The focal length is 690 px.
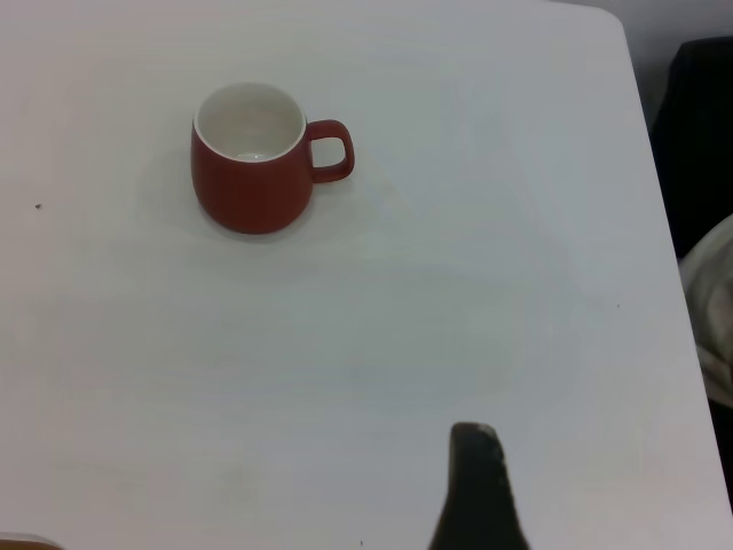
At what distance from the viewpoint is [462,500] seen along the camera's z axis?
9.9 centimetres

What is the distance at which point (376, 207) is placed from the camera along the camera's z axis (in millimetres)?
568

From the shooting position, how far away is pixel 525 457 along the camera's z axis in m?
0.47

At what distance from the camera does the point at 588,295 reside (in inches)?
21.37

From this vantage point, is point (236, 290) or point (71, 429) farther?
point (236, 290)

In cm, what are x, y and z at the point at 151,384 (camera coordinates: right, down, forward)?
(-14.3, 7.1, 48.0)

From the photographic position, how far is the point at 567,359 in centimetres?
51.4

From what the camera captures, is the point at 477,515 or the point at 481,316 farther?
the point at 481,316

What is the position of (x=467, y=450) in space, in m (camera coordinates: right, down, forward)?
(0.017, 0.028, 0.114)

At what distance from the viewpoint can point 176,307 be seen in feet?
1.67

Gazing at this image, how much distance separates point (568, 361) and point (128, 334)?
1.043 ft

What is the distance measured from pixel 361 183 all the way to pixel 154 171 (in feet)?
0.55

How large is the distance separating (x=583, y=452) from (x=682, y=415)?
3.18 inches

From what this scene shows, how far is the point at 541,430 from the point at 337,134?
0.28 metres

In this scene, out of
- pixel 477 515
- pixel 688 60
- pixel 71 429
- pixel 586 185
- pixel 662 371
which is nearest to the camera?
pixel 477 515

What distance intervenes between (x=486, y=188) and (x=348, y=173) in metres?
0.12

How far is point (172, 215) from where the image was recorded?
1.801 feet

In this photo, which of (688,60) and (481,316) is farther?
(688,60)

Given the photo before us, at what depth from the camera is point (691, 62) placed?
0.81m

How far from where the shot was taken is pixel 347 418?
1.571 feet

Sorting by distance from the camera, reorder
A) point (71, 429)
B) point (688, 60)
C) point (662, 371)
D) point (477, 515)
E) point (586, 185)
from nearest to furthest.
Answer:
point (477, 515), point (71, 429), point (662, 371), point (586, 185), point (688, 60)

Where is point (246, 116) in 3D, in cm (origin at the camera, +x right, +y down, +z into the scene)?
(-9.4, -13.6, 57.7)

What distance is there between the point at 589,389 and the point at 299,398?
0.681ft
